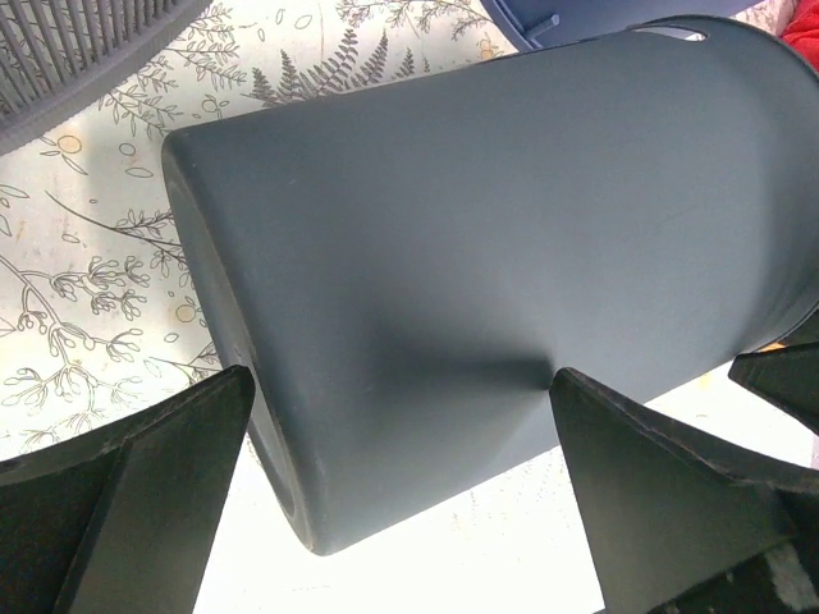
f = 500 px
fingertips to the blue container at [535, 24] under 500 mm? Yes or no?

Yes.

